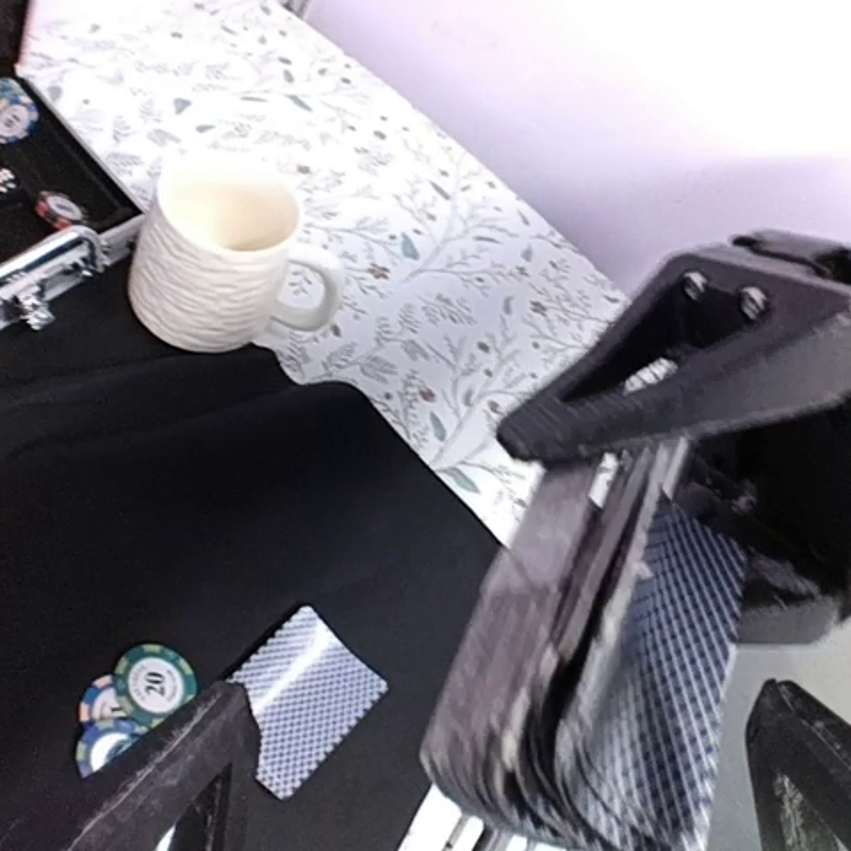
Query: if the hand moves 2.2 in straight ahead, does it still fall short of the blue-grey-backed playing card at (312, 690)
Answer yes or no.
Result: Yes.
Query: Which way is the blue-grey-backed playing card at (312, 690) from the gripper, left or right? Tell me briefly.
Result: That's left.
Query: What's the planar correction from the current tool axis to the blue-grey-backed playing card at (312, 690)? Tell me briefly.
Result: Go 3.8 in left and 6.1 in down.
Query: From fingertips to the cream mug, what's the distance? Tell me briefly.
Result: That's about 13.3 in.
